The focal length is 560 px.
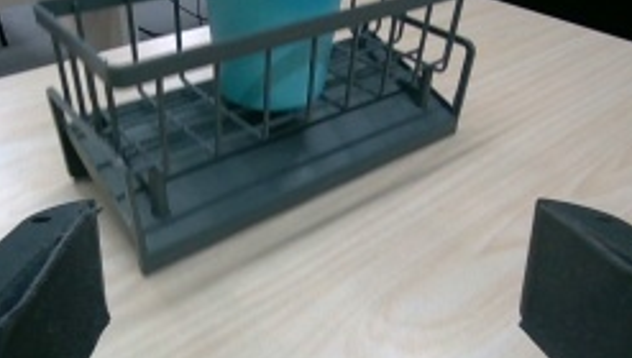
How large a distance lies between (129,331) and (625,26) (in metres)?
0.995

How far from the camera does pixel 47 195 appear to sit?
29.9 centimetres

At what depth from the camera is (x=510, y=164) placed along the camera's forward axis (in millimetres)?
358

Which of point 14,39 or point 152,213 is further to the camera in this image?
point 14,39

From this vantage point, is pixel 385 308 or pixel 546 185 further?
pixel 546 185

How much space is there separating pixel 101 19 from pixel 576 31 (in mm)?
1599

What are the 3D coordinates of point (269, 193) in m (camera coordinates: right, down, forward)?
(-0.025, 0.007, 0.291)

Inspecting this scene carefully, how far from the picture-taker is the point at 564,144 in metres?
0.384

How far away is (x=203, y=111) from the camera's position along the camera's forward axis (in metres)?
0.315

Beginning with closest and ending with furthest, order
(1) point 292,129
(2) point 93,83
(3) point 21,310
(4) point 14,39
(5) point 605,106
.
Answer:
(3) point 21,310, (2) point 93,83, (1) point 292,129, (5) point 605,106, (4) point 14,39

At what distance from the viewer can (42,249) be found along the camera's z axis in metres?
0.077

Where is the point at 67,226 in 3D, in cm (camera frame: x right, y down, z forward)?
(-3.9, 0.7, 8.4)

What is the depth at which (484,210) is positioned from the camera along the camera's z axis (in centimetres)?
31.8

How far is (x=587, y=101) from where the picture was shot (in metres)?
0.440

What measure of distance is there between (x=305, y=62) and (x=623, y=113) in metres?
0.271

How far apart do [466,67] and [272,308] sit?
0.203 meters

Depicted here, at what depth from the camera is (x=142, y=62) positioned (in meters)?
0.203

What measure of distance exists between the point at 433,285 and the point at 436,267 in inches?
0.49

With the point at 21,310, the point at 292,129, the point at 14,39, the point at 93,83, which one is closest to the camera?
the point at 21,310

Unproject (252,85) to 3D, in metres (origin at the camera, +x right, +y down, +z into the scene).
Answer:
(-0.034, -0.048, 0.287)

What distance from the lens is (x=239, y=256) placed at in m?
0.272

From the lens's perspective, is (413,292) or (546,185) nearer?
(413,292)
